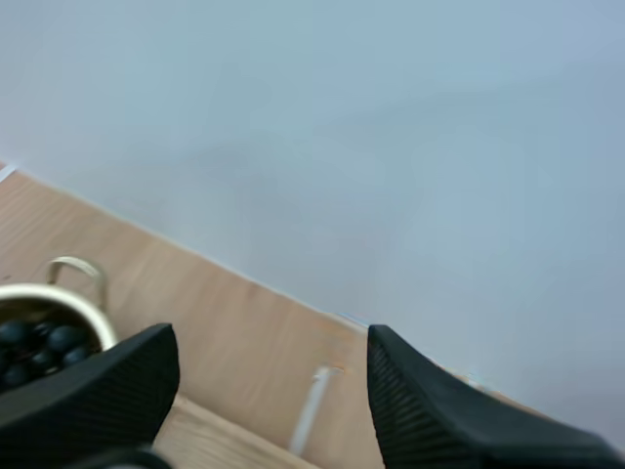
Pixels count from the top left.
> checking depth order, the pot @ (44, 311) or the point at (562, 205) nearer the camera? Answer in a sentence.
Of the pot @ (44, 311) and the point at (562, 205), the camera is closer to the point at (562, 205).
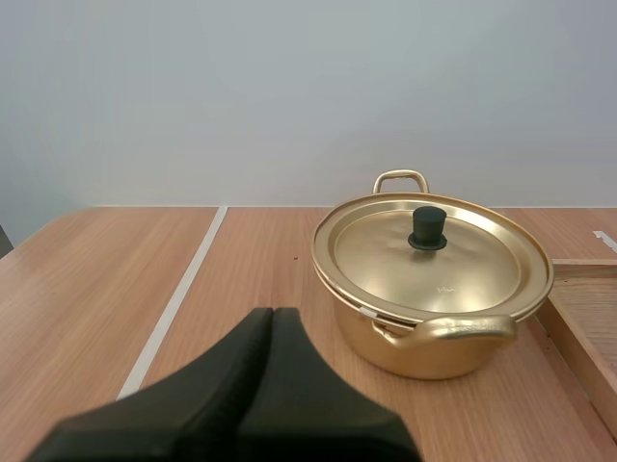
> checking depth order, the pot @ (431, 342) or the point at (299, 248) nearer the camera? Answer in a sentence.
Of the pot @ (431, 342) and the point at (299, 248), the camera is closer to the pot @ (431, 342).
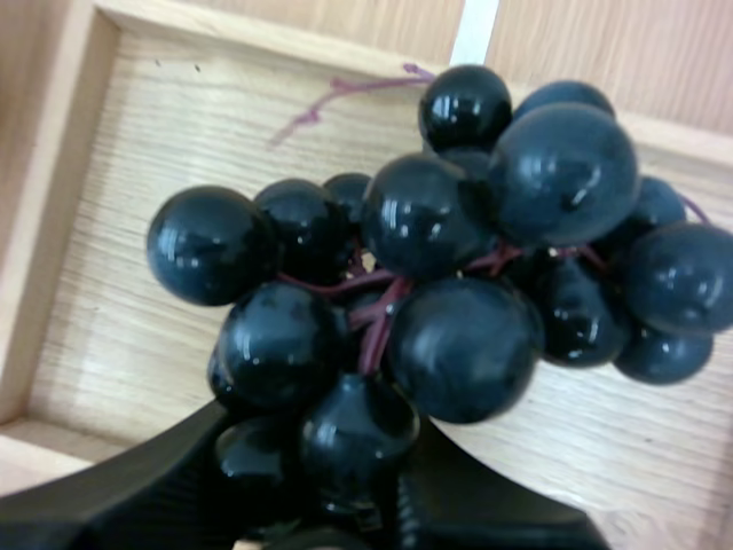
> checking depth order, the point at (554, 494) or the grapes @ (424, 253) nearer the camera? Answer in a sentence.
Of the point at (554, 494) and the grapes @ (424, 253), the camera is closer to the grapes @ (424, 253).
